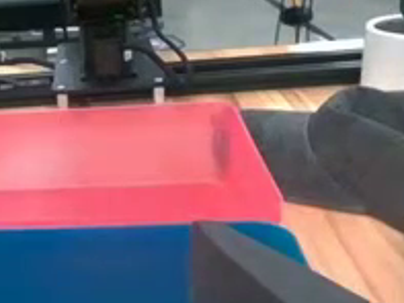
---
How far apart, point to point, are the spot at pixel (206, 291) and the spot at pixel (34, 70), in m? 0.757 m
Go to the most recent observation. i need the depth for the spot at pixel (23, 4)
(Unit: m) 1.011 m
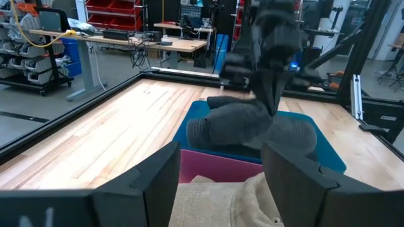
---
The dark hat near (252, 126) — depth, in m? 0.346 m
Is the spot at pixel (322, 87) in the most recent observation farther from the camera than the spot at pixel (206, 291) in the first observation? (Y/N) Y
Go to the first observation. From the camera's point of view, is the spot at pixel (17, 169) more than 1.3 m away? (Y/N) N
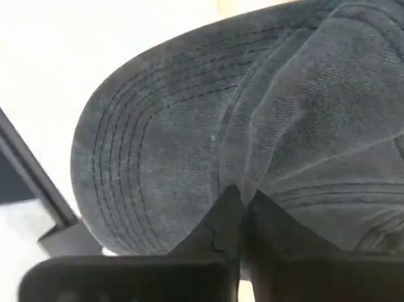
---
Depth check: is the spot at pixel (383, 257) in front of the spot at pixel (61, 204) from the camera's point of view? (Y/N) Y
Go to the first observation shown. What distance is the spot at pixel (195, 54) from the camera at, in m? 0.867 m
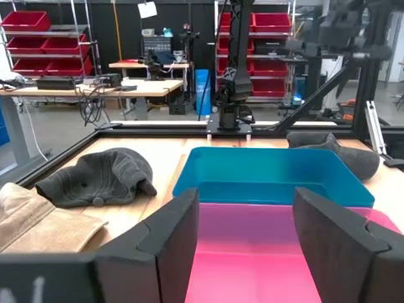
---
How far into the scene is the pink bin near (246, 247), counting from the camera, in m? 0.344 m
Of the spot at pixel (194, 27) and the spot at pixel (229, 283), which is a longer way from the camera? The spot at pixel (194, 27)
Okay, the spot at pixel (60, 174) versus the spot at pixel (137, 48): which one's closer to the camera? The spot at pixel (60, 174)
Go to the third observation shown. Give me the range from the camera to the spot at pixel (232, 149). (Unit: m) 0.104 m
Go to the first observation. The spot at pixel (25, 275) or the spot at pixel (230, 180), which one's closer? The spot at pixel (25, 275)
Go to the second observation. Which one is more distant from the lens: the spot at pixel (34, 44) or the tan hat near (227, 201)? The spot at pixel (34, 44)
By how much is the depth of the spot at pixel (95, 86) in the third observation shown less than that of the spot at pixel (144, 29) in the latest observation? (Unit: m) 3.988 m
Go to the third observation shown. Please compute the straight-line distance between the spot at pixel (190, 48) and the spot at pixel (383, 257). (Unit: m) 0.091 m
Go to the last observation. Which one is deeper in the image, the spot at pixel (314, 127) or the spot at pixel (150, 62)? The spot at pixel (150, 62)
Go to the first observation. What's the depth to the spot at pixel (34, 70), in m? 0.817 m
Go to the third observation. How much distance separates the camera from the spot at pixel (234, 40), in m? 0.100 m
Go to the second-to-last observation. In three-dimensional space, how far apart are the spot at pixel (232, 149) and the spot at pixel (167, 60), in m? 0.042 m
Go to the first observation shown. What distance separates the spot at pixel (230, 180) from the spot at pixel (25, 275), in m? 0.208 m
